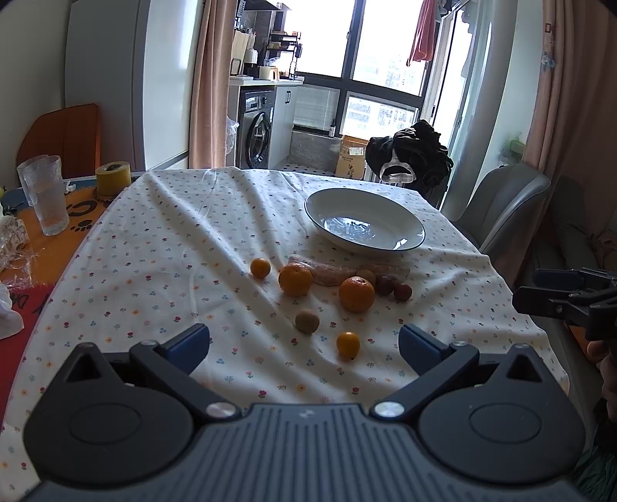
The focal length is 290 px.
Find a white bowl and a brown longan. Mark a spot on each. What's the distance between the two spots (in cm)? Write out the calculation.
White bowl: at (409, 220), depth ~ 49.9 cm
Brown longan: at (307, 321), depth ~ 29.0 cm
Difference across the image ~ 23.0 cm
Depth difference = 49.9 - 29.0 = 20.9 cm
Distance = sqrt(difference across the image**2 + depth difference**2) = sqrt(23.0**2 + 20.9**2) = 31.1 cm
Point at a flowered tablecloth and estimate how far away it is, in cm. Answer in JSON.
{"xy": [174, 239], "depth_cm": 39.8}
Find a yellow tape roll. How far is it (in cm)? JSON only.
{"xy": [112, 178], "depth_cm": 47.7}
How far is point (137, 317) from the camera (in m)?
0.276
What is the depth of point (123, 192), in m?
0.481
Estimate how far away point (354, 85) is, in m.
2.505
